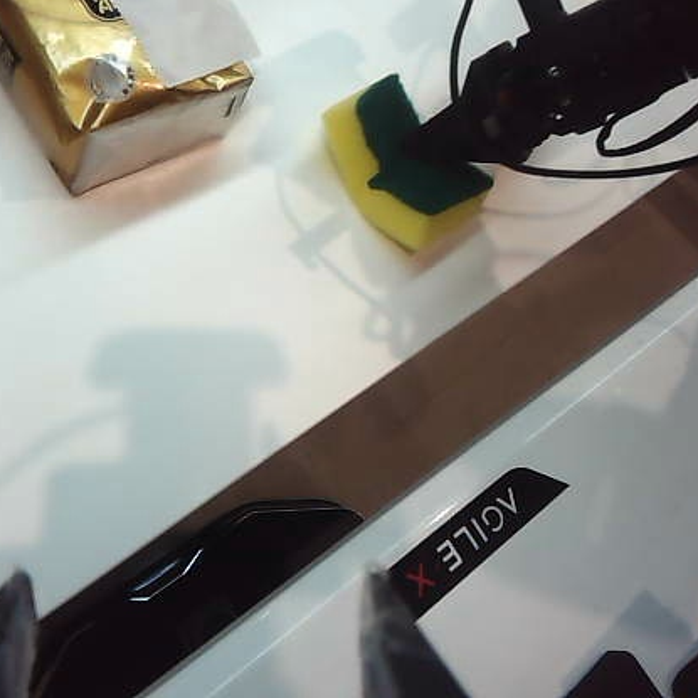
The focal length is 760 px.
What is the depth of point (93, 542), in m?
0.340
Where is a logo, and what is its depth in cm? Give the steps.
Pixel: (438, 564)
Edge pixels: (458, 513), (492, 552)
Apparent span = sqrt((492 - 458)^2 + (552 - 513)^2) = 52 px
Real span ≈ 2.7 cm
Depth = focal length * real span / apparent span = 760 * 2.7 / 52 = 39.5 cm
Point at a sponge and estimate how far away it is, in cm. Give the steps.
Pixel: (416, 200)
Edge pixels: (341, 103), (456, 228)
Apparent span = sqrt((456 - 341)^2 + (228 - 103)^2) = 170 px
Real span ≈ 10.3 cm
Depth = focal length * real span / apparent span = 760 * 10.3 / 170 = 46.0 cm
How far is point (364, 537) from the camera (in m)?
0.387
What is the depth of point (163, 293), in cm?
39.1
